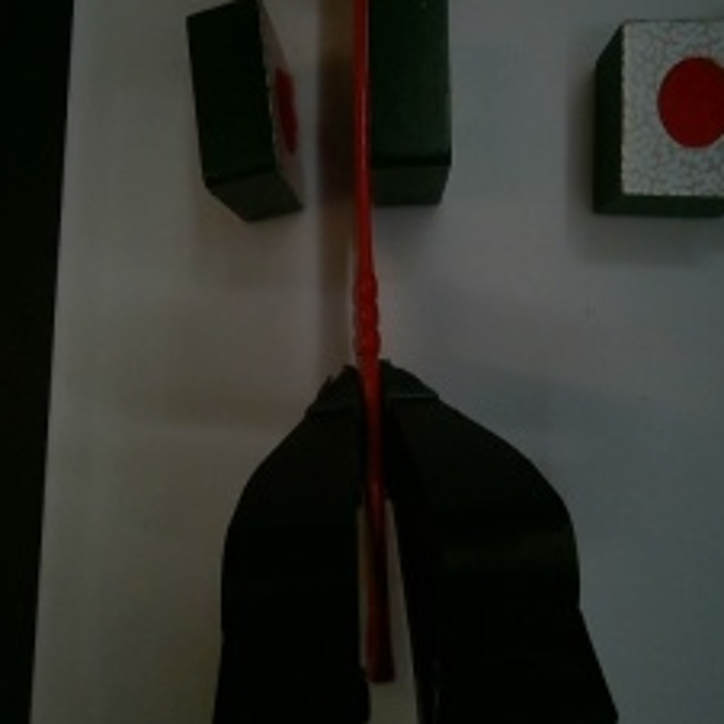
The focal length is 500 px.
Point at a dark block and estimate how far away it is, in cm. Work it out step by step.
Position in the image: (408, 20)
Edge pixels: (374, 94), (451, 92)
Apparent size = √((451 - 374)² + (94 - 92)²) = 77 px
Physical size ≈ 1.7 cm
Depth = focal length × physical size / apparent size = 500 × 1.7 / 77 = 11.0 cm
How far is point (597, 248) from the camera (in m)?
0.13
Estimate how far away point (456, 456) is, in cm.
8.8
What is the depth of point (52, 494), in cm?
14.6
